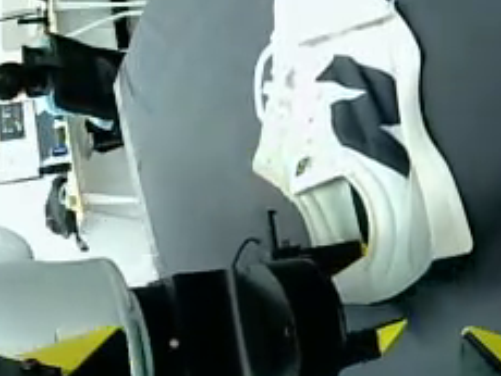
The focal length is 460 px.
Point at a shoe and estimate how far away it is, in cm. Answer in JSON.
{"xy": [349, 151], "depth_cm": 30.5}
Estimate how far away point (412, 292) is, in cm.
38.3
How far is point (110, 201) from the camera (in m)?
2.715
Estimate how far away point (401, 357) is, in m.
0.405
